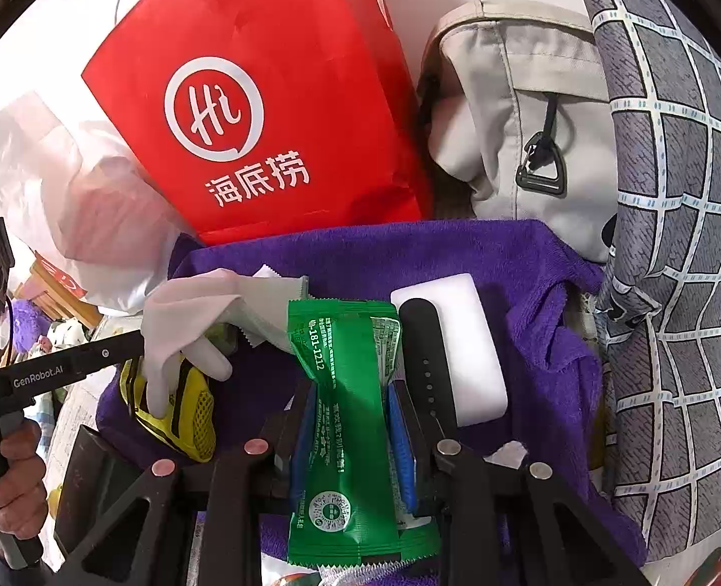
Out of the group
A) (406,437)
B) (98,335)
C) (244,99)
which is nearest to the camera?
(406,437)

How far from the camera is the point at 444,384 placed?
133mm

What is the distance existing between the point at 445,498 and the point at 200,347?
0.166 metres

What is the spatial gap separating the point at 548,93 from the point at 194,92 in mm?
223

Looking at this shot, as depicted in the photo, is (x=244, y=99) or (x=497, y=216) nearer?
(x=244, y=99)

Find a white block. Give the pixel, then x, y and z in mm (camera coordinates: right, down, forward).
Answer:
(470, 350), at (53, 27, 140)

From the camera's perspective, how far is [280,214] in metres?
0.235

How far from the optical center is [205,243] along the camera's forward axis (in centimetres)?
29.4

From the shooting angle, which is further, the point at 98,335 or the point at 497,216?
the point at 98,335

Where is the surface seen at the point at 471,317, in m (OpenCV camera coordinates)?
(0.057, 0.012, 0.151)

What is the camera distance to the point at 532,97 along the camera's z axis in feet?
0.435

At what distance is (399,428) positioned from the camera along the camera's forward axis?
0.090 metres

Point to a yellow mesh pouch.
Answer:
(190,415)

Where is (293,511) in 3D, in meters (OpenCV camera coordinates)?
(-0.017, 0.056, 0.063)

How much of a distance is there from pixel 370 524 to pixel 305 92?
21.4 cm

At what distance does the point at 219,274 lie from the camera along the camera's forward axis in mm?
207

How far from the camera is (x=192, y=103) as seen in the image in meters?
0.163

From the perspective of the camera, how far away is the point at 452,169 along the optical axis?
19.6 centimetres

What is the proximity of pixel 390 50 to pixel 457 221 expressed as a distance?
0.130m
